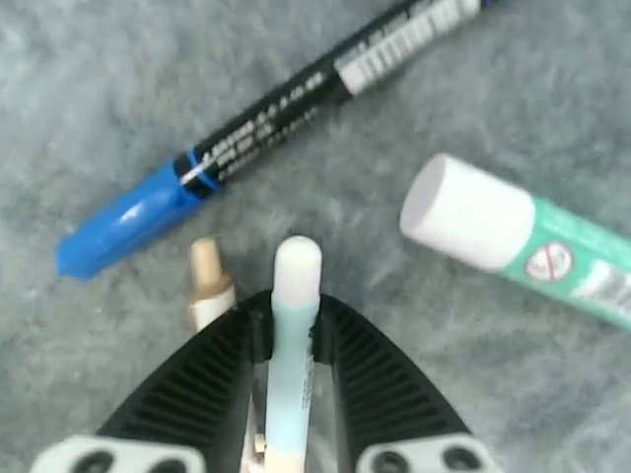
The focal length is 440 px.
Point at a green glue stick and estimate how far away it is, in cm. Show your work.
Position in the image: (460, 211)
Edges: (511, 279), (546, 201)
Span in pixels = sqrt((546 - 511)^2 + (279 - 201)^2) = 85 px
Actual span ≈ 1.8 cm
Depth = focal length * actual span / span in pixels = 440 * 1.8 / 85 = 9.3 cm
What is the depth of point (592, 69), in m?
0.094
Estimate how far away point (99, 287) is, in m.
0.120
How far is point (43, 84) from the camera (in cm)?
9.7
